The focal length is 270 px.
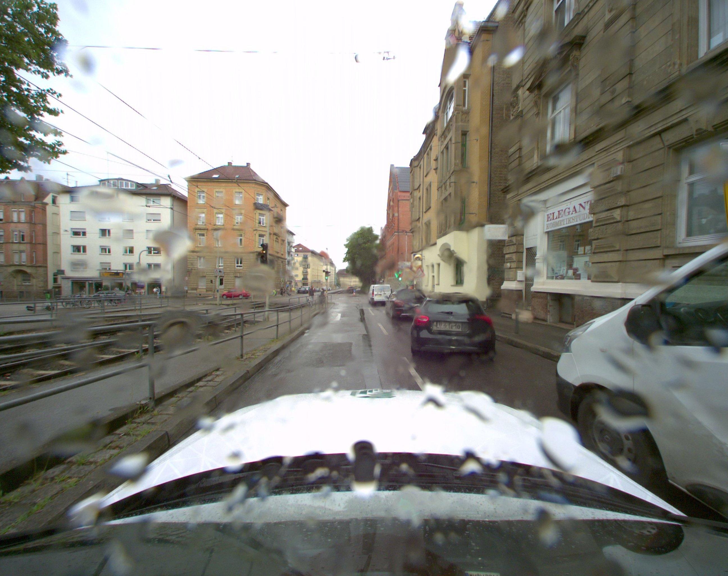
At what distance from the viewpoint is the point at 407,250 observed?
175ft

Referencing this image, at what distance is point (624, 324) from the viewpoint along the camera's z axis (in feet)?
6.10

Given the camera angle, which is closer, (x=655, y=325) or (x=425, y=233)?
(x=655, y=325)

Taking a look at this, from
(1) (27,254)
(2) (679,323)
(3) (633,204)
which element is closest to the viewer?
(2) (679,323)

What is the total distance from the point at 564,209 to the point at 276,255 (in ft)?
166

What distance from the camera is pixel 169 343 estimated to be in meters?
7.96

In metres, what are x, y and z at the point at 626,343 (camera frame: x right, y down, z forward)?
(1.88, 0.41, 1.98)

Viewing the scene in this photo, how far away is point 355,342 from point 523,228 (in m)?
8.32

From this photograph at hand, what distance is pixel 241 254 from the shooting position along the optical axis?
46.4 m

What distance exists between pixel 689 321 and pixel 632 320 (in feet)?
0.81

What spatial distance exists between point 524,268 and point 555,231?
5.99 ft

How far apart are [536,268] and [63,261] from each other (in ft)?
220

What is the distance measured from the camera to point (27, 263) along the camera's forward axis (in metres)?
44.3

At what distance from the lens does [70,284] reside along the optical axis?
45450 millimetres

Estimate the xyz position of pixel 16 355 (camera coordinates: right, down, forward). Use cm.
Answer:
(-862, 166, 665)

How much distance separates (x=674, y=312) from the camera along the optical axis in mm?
1795

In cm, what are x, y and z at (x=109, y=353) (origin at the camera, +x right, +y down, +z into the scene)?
(-694, 178, 729)

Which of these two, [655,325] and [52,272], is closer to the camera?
[655,325]

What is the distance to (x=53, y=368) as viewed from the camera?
602 cm

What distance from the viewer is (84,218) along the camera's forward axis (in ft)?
148

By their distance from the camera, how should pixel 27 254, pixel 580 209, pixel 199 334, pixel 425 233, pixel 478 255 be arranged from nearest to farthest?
pixel 580 209
pixel 199 334
pixel 478 255
pixel 425 233
pixel 27 254

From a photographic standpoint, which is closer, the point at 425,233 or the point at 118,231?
the point at 425,233

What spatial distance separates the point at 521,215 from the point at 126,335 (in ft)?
50.8
